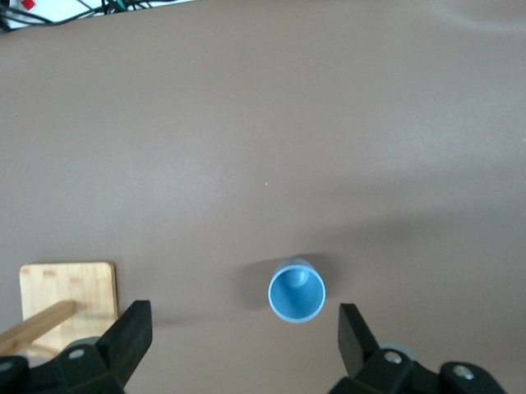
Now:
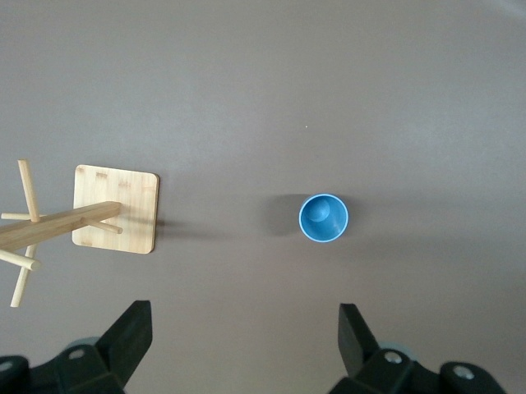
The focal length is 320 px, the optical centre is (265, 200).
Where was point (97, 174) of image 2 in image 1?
[44, 273]
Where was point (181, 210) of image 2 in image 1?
[143, 297]
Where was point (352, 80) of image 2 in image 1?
[307, 125]
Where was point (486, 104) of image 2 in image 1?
[459, 126]
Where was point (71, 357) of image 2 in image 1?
on the gripper
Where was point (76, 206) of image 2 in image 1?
[25, 312]
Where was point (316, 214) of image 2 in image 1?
[294, 278]
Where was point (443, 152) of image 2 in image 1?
[423, 185]
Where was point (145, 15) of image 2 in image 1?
[71, 93]
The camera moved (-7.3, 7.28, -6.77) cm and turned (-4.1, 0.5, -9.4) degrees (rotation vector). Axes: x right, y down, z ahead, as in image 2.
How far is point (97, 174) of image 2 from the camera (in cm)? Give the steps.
Same point in image 1: (44, 273)
Lens distortion: small
Corrected for the turn = (44, 273) rotated by (4.1, -0.5, 9.4) degrees = (35, 213)
Shift in x = 35 - 97 = -62 px
Pixels from centre = 35 - 265 = -230 px
Depth = (focal length · move right - pixels from centre · move ahead) / shift = (320 · (-7.3) - (-230) · (-6.77)) / (-62) = (-2336 - 1557.1) / (-62) = -3893.1 / (-62) = 62.8 cm
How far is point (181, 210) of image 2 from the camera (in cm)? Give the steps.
Same point in image 1: (143, 297)
Lens distortion: small
Corrected for the turn = (143, 297) rotated by (4.1, -0.5, 9.4) degrees = (130, 252)
Shift in x = 130 - 181 = -51 px
Pixels from centre = 130 - 265 = -135 px
Depth = (focal length · move right - pixels from centre · move ahead) / shift = (320 · (-7.3) - (-135) · (-6.77)) / (-51) = (-2336 - 913.95) / (-51) = -3249.95 / (-51) = 63.7 cm
